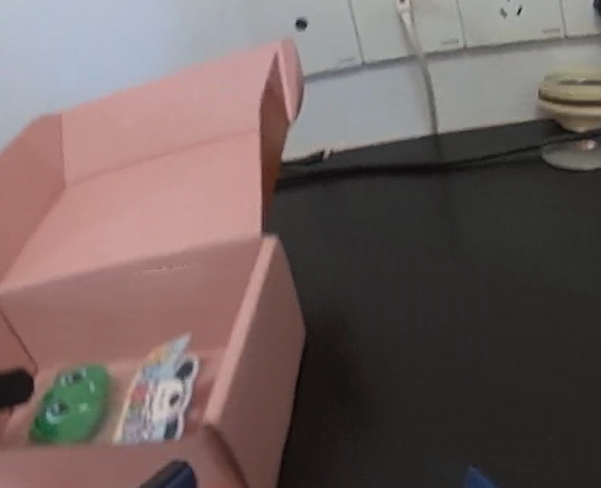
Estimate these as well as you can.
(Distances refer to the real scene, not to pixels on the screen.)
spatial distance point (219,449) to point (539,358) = 5.6 inches.
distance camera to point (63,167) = 15.5 inches.
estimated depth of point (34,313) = 12.0 inches.
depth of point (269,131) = 10.9 inches.
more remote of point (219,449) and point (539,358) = Point (539,358).
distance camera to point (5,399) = 9.9 inches.
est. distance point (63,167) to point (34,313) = 5.0 inches.
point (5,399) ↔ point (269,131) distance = 6.9 inches.
